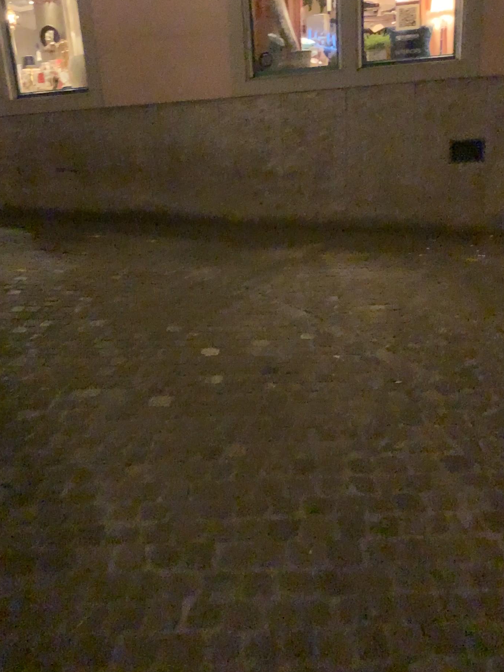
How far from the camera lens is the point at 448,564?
5.61ft

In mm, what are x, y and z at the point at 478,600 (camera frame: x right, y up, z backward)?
(609, -710, -1595)

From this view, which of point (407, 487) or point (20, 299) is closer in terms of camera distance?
point (407, 487)

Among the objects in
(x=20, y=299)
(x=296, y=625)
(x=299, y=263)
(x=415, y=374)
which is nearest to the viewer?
(x=296, y=625)

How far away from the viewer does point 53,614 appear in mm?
1567

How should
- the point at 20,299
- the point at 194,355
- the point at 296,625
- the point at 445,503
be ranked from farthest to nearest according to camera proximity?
1. the point at 20,299
2. the point at 194,355
3. the point at 445,503
4. the point at 296,625

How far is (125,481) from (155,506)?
19 cm

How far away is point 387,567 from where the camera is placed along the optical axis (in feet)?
5.60

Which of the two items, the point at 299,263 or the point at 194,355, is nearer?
the point at 194,355

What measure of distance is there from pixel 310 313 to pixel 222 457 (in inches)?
63.4

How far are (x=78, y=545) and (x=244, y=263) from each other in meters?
3.13

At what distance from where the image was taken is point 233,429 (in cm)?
239

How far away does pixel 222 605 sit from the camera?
159 centimetres

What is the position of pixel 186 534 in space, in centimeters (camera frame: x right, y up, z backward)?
(-20, -62, -184)

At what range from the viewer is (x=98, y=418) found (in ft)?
8.15

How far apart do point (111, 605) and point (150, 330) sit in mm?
1953

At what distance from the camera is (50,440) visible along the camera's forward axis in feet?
7.68

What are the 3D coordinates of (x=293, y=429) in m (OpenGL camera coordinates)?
(0.17, -0.38, -2.39)

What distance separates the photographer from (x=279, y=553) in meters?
1.76

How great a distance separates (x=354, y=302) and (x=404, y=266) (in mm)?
891

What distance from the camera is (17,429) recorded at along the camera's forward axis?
2.42 m

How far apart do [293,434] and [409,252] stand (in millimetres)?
2918
